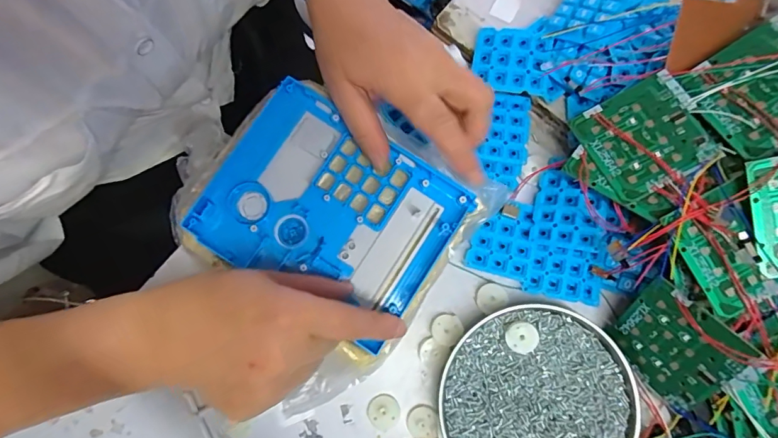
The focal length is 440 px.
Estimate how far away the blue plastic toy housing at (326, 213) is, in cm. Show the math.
Edge pixels: (222, 150), (430, 288)
Actual size ≈ 17.8 cm
Size in the image = √((430 − 222)² + (288 − 150)²) = 250 px
Distance = focal length × actual size / size in the image = 440 × 17.8 / 250 = 31.3 cm
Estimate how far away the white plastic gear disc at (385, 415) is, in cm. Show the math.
Edge pixels: (383, 393), (383, 432)
Actual size ≈ 2.8 cm
Size in the image = 432 − 393 = 39 px
Distance = focal length × actual size / size in the image = 440 × 2.8 / 39 = 31.6 cm
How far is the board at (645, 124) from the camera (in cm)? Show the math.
Edge pixels: (595, 165), (686, 107)
Actual size ≈ 7.3 cm
Size in the image = √((686 − 595)² + (165 − 107)²) = 108 px
Distance = focal length × actual size / size in the image = 440 × 7.3 / 108 = 29.7 cm
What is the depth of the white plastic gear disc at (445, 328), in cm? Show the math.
Edge pixels: (430, 329), (464, 329)
Actual size ≈ 2.6 cm
Size in the image = 464 − 430 = 34 px
Distance = focal length × actual size / size in the image = 440 × 2.6 / 34 = 33.6 cm
